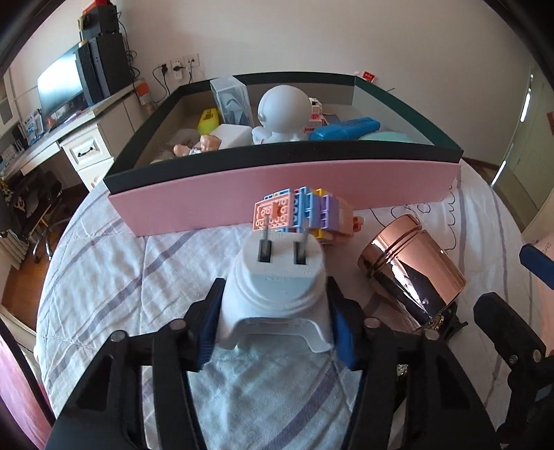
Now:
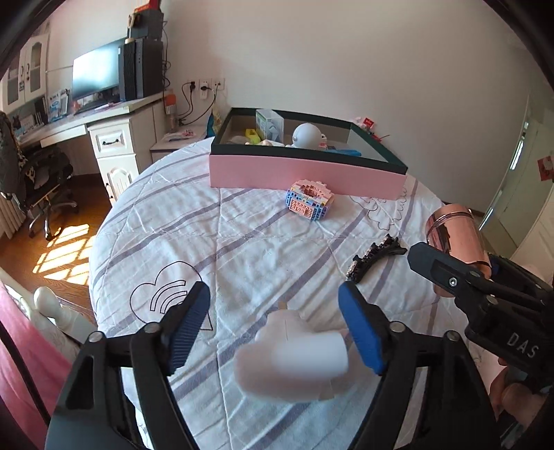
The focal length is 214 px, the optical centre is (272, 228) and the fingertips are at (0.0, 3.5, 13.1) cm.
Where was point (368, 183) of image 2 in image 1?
[399, 183]
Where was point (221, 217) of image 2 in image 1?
[143, 311]
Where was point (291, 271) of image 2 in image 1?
[256, 430]
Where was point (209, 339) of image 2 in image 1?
out of view
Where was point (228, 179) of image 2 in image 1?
[154, 224]
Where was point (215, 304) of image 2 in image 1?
out of view
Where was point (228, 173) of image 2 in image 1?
[151, 215]
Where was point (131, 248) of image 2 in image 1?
[59, 363]
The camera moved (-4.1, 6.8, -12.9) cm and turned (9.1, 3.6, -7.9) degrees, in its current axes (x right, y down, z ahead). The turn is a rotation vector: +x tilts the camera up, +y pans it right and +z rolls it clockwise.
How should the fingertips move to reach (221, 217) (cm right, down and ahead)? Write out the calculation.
In image 1: (143, 311)
Lens distortion: too large to triangulate
Depth ≈ 22.1 cm
Right of the camera = (x - centre x) · depth / focal length = (221 - 272) · 22.1 / 214 = -5.3 cm
Down from the camera = (y - centre y) · depth / focal length = (217 - 228) · 22.1 / 214 = -1.1 cm
Offset = (right, down, depth) - fingertips = (-5.3, -1.1, 22.1) - (0.0, 3.5, 13.1) = (-5.3, -4.6, 9.0) cm
Between the fingers? no
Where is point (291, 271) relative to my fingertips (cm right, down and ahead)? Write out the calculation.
In image 1: (256, 430)
Lens distortion: too large to triangulate
Depth ≈ 17.9 cm
Right of the camera = (x - centre x) · depth / focal length = (291 - 272) · 17.9 / 214 = 1.6 cm
Down from the camera = (y - centre y) · depth / focal length = (271 - 228) · 17.9 / 214 = 3.6 cm
Offset = (right, down, depth) - fingertips = (1.6, 3.6, 17.9) - (0.0, 3.5, 13.1) = (1.6, 0.1, 4.8) cm
Between the fingers? no
